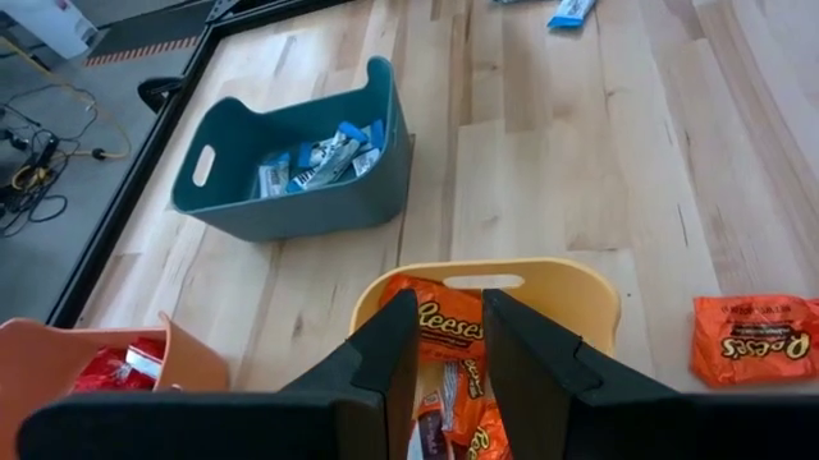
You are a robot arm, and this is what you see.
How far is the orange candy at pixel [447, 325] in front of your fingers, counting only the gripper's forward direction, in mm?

116

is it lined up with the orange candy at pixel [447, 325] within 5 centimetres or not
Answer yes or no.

no

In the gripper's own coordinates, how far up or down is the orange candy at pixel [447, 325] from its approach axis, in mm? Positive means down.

80

